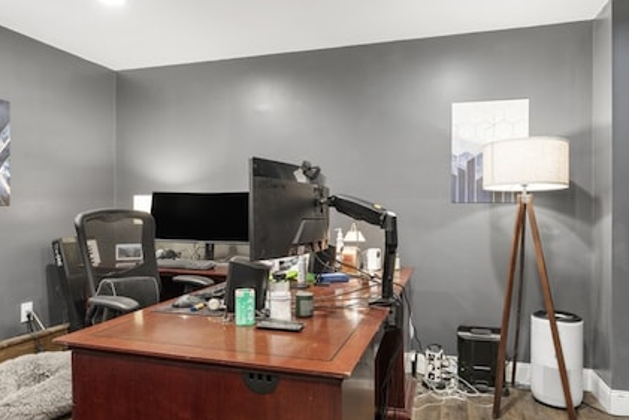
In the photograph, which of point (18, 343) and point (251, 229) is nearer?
point (251, 229)

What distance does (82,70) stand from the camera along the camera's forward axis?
11.7 ft

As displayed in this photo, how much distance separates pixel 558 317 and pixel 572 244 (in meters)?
0.53

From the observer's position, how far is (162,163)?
3778 millimetres

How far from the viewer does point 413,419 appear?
7.82ft

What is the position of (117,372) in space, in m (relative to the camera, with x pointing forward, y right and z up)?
(1.22, -0.56, -0.46)

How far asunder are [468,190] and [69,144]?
3073 mm

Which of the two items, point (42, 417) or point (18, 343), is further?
point (18, 343)

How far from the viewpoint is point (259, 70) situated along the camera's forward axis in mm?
3515

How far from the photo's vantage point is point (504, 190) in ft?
9.28

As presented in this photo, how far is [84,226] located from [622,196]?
9.38ft

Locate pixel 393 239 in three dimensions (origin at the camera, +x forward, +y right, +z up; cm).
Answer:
(181, 34, -13)

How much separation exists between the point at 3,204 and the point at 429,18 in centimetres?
308

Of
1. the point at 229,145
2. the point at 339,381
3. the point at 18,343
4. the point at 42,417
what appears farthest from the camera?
the point at 229,145

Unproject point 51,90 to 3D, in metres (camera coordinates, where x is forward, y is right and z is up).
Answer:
(3.30, -1.98, 0.90)

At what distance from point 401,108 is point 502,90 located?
69 centimetres

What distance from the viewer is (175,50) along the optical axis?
3.40 meters

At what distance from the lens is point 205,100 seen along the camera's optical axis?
3.68 meters

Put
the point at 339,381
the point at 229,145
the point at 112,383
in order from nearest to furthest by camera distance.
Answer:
the point at 339,381, the point at 112,383, the point at 229,145

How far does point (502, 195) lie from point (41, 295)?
3416mm

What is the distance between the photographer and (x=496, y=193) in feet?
9.63

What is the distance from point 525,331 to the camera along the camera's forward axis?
2.86m

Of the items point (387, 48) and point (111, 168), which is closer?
point (387, 48)
